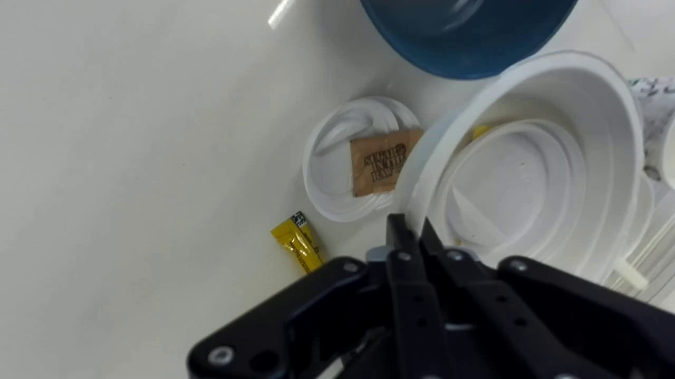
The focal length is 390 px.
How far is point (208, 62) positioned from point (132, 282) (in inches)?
6.88

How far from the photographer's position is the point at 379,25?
0.773 ft

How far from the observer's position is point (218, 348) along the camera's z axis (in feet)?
0.285

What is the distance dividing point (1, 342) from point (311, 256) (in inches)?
9.05

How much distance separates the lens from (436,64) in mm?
262

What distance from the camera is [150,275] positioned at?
0.297 metres

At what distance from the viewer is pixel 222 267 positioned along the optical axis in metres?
0.315

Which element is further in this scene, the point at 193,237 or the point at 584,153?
the point at 193,237

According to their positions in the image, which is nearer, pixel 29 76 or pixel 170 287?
pixel 29 76

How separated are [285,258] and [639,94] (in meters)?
0.309

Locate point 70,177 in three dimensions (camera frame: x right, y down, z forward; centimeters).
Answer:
(-17.8, -0.9, 25.7)

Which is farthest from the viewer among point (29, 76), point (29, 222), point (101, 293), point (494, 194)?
point (101, 293)

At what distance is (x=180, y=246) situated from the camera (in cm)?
29.7

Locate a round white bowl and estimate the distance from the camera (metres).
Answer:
(611,158), 0.209 metres

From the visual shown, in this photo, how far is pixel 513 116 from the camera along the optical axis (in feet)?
0.638

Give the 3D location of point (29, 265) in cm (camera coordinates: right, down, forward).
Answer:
(-21.3, 5.1, 26.6)

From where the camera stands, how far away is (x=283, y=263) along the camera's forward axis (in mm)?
333
